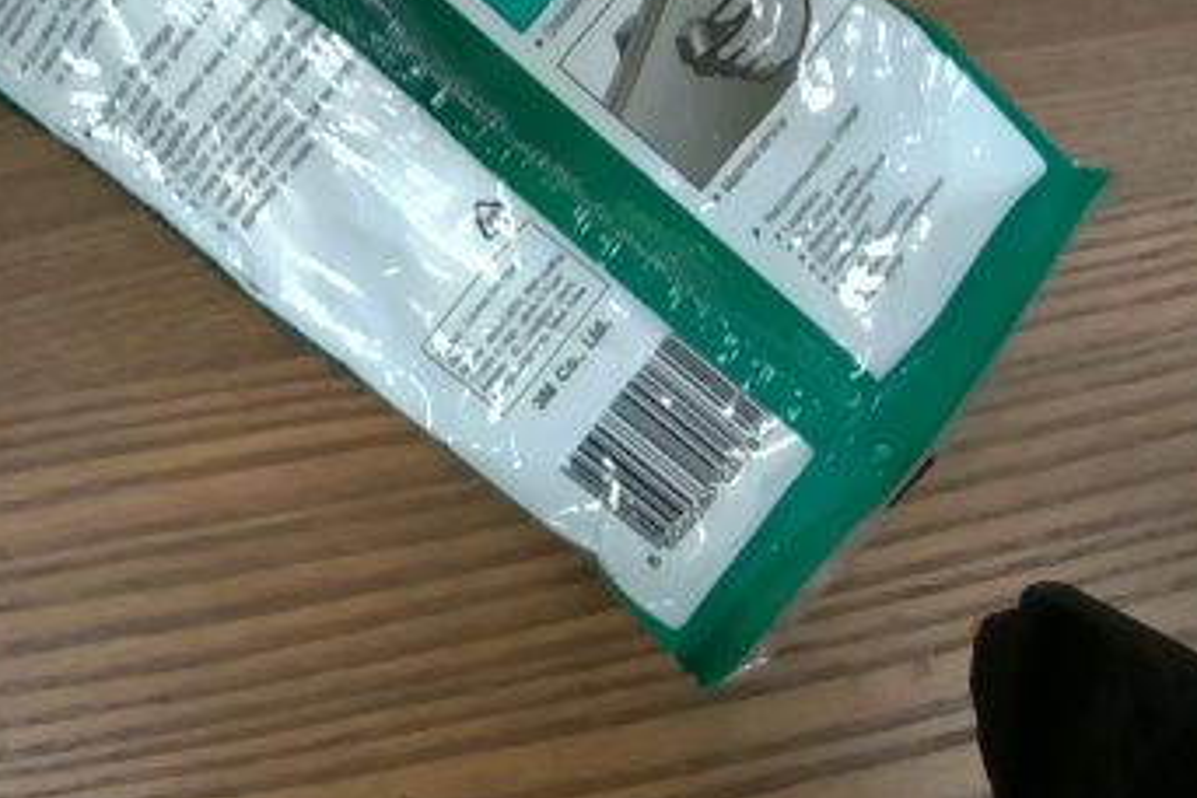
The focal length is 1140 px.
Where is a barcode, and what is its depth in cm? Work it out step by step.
Position in the image: (666, 446)
Endpoints: (613, 513), (724, 378)
Apparent span = √((724 - 613)² + (513 - 378)²) = 175 px
Actual span ≈ 3.6 cm
Distance from the camera = focal length × actual span / apparent span = 1140 × 3.6 / 175 = 23.5 cm
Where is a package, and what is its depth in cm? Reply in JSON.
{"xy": [638, 197], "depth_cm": 22.5}
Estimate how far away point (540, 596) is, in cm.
26.0
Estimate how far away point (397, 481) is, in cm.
25.6
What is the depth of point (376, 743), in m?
0.252
